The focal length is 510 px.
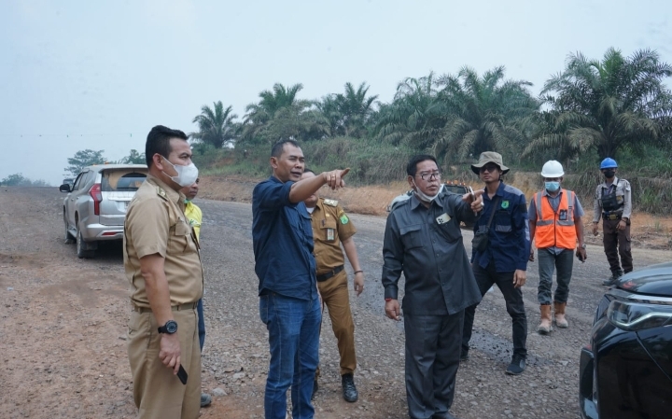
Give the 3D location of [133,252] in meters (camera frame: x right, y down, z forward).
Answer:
(-1.02, 0.22, 2.56)

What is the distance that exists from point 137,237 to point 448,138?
71.0 ft

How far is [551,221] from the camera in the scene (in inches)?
225

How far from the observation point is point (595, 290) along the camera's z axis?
7.36 meters

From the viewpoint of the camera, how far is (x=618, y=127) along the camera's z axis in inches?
689

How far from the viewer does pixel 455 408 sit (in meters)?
3.85

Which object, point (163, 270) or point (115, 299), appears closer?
point (163, 270)

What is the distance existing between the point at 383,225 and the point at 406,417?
40.9 feet

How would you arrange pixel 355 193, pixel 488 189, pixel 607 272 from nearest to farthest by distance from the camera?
pixel 488 189
pixel 607 272
pixel 355 193

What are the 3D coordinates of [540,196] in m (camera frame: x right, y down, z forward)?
(2.40, -0.15, 5.95)

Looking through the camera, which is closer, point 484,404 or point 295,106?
point 484,404

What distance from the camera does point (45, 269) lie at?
8.32 metres

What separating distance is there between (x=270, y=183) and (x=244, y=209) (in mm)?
17664

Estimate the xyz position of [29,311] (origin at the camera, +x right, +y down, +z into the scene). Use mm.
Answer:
(-3710, 1231, 6148)

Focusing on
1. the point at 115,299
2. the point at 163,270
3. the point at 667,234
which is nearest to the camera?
the point at 163,270

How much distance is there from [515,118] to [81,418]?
73.2ft

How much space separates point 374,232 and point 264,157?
23800 mm

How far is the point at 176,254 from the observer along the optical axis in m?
2.63

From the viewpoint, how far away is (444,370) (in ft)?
12.0

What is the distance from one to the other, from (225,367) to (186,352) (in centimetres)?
213

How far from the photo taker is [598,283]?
25.8 ft

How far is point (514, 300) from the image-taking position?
4.52 metres

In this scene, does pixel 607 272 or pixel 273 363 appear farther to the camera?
pixel 607 272
